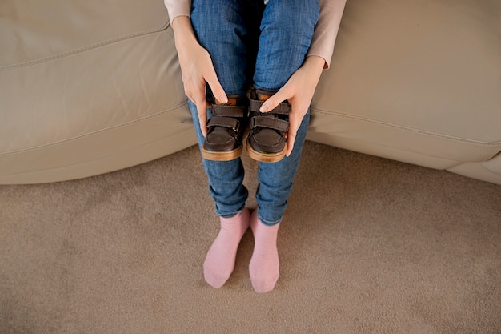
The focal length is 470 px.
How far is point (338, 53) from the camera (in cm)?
91.7
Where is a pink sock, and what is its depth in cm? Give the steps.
Pixel: (225, 249)
Edges: (210, 284), (245, 208)
Size in pixels = √((245 − 210)² + (284 − 208)²) = 84 px
Actual size ≈ 19.0 cm
Depth = focal length × actual size / size in pixels = 470 × 19.0 / 84 = 106.3 cm
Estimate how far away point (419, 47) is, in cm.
91.0
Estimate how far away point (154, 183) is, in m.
1.22
